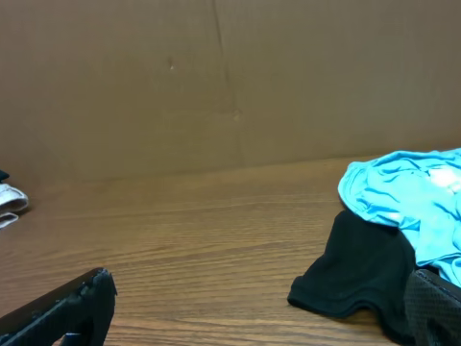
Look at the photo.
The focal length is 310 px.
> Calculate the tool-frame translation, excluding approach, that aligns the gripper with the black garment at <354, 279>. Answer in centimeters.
It's 10.0 cm to the right and 16.9 cm down in the gripper's frame.
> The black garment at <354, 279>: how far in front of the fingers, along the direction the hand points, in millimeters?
Around 181 mm forward.
